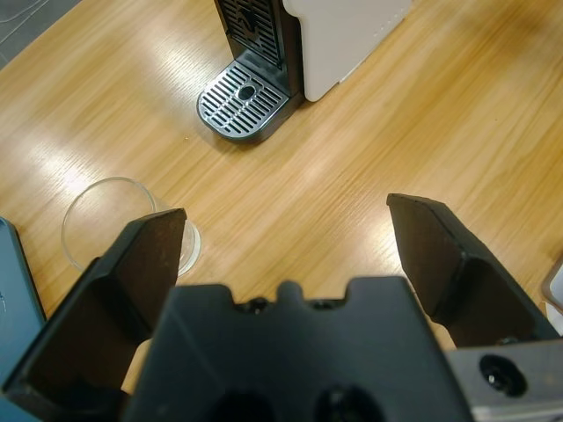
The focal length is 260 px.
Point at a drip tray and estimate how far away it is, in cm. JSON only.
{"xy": [239, 105], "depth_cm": 26.9}
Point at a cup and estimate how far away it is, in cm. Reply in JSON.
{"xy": [114, 201], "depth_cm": 28.3}
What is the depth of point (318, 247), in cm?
24.8
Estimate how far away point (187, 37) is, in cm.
33.9
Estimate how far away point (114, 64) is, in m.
0.34
